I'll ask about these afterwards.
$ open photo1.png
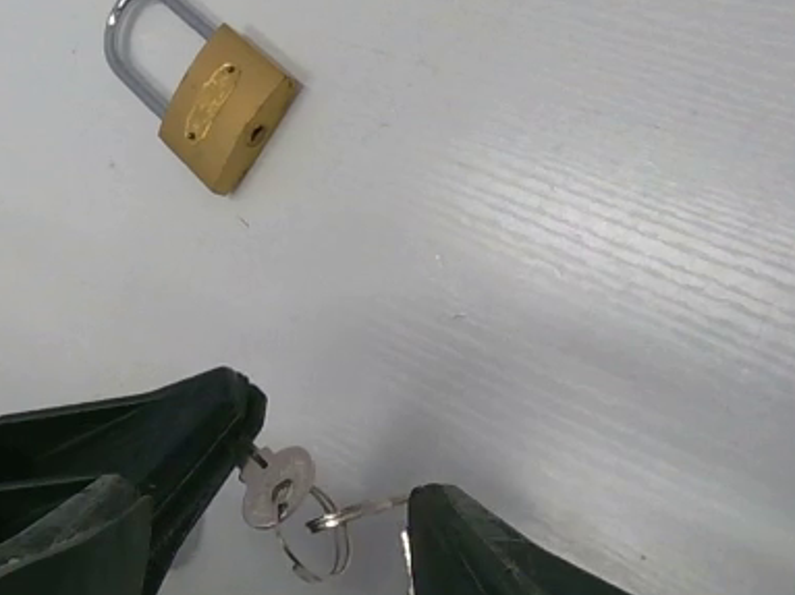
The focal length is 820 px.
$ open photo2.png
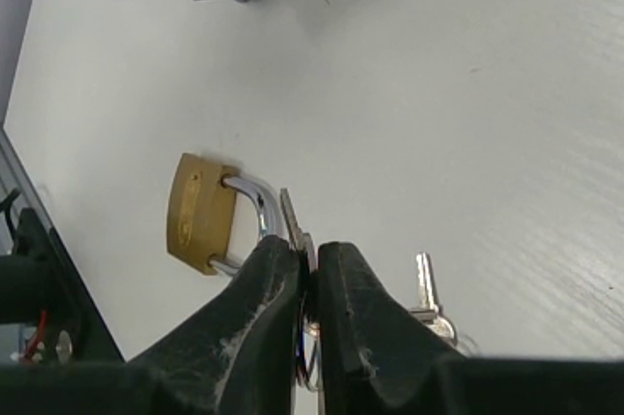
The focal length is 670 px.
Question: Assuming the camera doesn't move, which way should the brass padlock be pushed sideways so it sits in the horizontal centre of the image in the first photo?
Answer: Right

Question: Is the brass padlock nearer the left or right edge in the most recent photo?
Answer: Left

